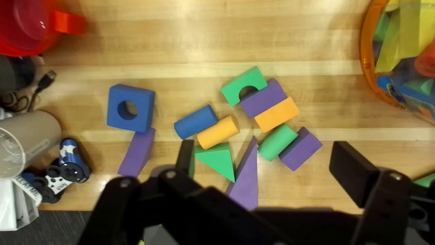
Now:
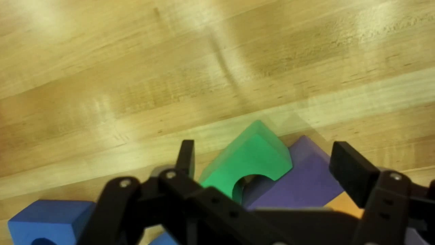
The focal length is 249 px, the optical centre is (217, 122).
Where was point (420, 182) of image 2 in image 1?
[313, 110]
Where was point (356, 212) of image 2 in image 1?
[287, 108]
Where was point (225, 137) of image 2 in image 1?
[237, 71]
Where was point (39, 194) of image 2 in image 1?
[121, 80]
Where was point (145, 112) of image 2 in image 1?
[202, 49]
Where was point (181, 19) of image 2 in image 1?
[235, 10]
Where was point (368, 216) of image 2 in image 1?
on the gripper
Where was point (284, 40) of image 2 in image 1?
[276, 33]
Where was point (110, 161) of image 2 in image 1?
[174, 70]
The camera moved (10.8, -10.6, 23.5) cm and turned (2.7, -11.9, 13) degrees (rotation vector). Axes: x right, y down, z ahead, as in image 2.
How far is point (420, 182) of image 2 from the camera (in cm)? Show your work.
Same point in image 1: (313, 110)
Lens distortion: small
Corrected for the turn = (313, 110) rotated by (-2.7, 11.9, -13) degrees = (373, 91)
Disparity in y = 91 - 182 = -91 px
Pixels from centre = 91 - 122 = -31 px
Depth = (focal length * move down - pixels from centre * move ahead) / disparity = (249 * (-10.6) - (-31) * 23.5) / (-91) = (-2639.4 - (-728.5)) / (-91) = -1910.9 / (-91) = 21.0 cm
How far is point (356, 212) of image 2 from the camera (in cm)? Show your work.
Same point in image 1: (287, 108)
Lens distortion: small
Corrected for the turn = (287, 108) rotated by (-2.7, 11.9, -13) degrees = (342, 96)
Disparity in y = 96 - 212 = -116 px
Pixels from centre = 96 - 122 = -26 px
Depth = (focal length * move down - pixels from centre * move ahead) / disparity = (249 * (-10.6) - (-26) * 23.5) / (-116) = (-2639.4 - (-611)) / (-116) = -2028.4 / (-116) = 17.5 cm
